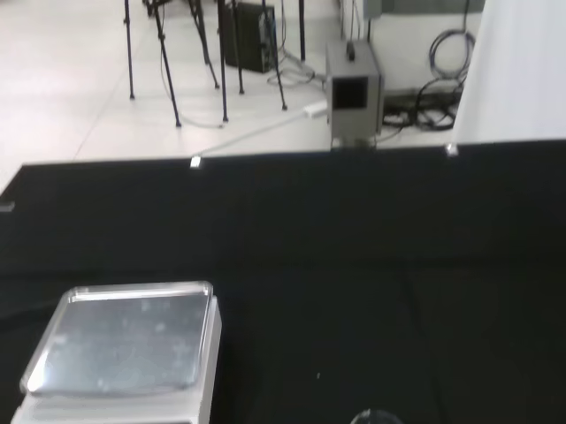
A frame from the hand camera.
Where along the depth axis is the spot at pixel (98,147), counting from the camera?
Roughly 93.7 in from the viewpoint.
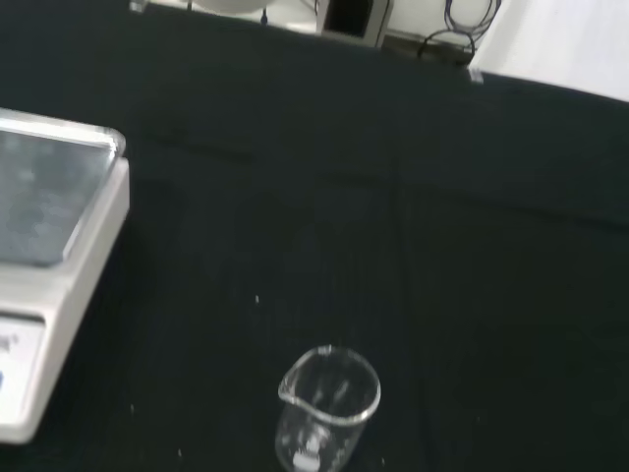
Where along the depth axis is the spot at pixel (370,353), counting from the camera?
Roughly 18.5 in from the viewpoint.
